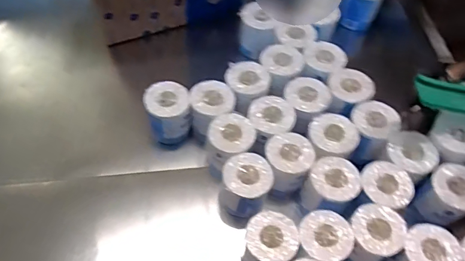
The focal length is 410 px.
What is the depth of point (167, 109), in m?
0.879
